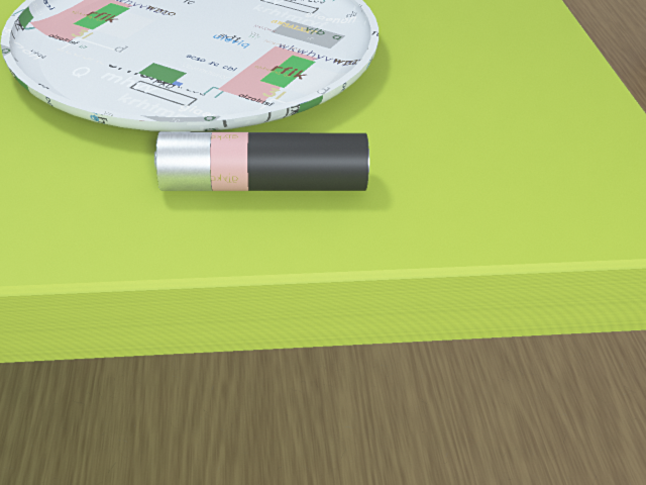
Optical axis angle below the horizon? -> 39 degrees.
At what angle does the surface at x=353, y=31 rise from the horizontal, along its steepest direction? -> 26 degrees.
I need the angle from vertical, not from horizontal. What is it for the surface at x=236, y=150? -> 57 degrees.
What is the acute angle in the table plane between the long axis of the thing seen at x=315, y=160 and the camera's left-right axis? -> 2 degrees.
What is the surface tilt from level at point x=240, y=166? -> 65 degrees.
